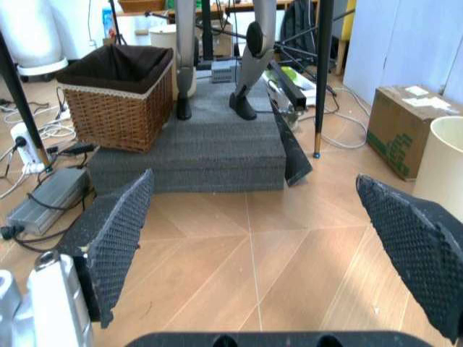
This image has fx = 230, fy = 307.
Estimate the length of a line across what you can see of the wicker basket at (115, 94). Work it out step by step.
Physical span ≈ 46.1 cm
Opposite edges: (115, 45), (115, 148)
Span in pixels = 148 - 45 = 103 px
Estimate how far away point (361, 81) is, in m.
1.55
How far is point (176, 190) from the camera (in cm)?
92.6
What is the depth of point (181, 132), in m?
1.03
